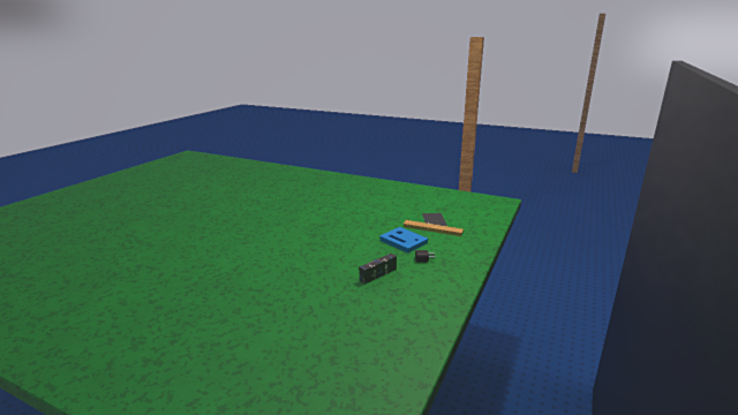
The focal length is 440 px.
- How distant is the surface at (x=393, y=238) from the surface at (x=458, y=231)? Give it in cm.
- 16.5cm.
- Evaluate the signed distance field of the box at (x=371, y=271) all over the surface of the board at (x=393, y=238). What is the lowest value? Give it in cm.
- 7.4cm.
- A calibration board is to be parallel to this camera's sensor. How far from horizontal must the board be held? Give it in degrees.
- 68 degrees.
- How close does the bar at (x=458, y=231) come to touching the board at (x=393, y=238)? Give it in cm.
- 3.0cm.
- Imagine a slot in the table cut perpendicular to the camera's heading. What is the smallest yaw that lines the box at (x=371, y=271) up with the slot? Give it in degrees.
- 41 degrees.
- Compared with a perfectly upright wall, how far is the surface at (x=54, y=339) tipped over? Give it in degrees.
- 90 degrees.
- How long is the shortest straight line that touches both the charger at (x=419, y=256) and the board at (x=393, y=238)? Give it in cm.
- 2.4cm.
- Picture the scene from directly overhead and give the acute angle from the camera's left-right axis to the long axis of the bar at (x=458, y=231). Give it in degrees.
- 23 degrees.
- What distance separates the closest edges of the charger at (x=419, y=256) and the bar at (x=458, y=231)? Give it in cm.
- 13.3cm.
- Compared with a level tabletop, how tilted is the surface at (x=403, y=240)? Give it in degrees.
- 6 degrees.
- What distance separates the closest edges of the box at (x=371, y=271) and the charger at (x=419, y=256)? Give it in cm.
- 5.3cm.
